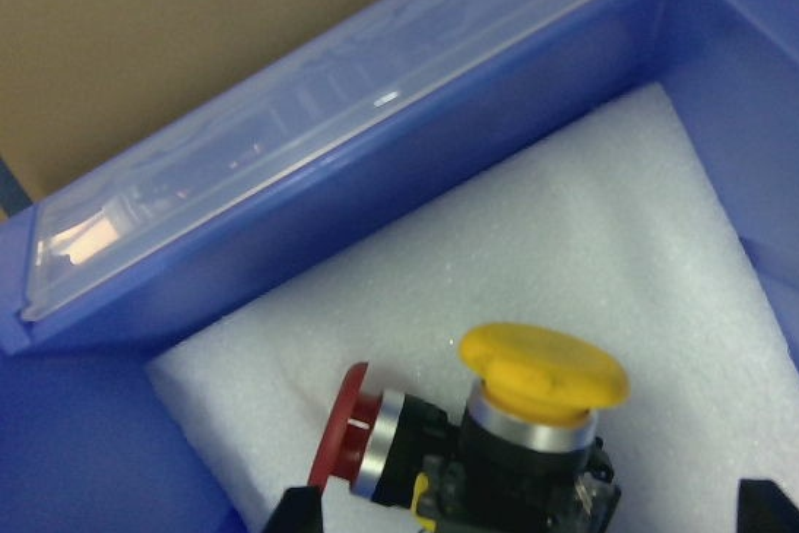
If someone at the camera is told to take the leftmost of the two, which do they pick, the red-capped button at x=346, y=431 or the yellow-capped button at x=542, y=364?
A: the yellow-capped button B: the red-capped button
B
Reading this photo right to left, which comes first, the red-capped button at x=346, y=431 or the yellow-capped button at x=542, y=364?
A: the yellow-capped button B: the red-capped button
A
